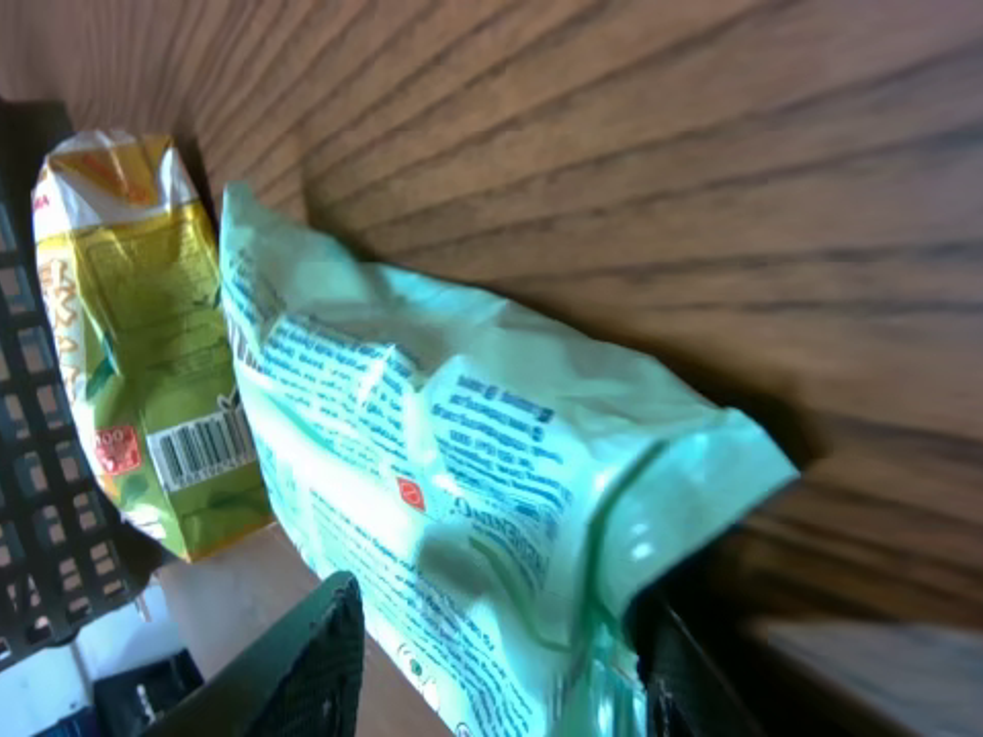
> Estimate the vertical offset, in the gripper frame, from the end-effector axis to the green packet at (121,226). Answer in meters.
up: 0.026 meters
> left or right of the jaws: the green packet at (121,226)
left
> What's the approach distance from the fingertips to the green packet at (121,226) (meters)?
0.127 meters
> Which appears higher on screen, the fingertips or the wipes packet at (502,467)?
the wipes packet at (502,467)
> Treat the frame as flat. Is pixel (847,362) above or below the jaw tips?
above
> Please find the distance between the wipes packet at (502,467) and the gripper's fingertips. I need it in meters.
0.022 meters
